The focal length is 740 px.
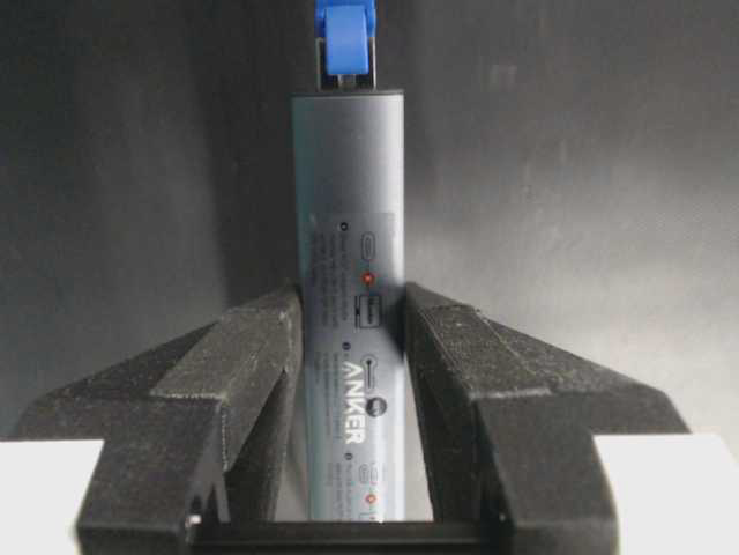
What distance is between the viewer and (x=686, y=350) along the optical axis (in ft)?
0.601

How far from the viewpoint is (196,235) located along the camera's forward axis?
17.3 centimetres

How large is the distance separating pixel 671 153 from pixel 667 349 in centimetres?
4.9

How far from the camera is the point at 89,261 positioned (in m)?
0.175

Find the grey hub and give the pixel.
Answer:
(345,172)

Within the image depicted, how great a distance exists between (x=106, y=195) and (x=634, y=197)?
0.411ft

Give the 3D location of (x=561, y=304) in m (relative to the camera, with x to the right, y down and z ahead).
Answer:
(0.051, 0.008, 0.181)

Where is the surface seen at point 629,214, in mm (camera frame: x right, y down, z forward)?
(66, -14, 176)

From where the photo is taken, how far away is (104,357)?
0.587 ft

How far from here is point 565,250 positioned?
178 millimetres

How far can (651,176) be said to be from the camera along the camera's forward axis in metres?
0.174

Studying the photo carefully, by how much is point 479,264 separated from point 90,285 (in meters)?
0.094

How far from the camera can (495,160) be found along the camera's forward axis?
6.84 inches

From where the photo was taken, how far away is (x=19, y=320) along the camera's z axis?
0.179 meters
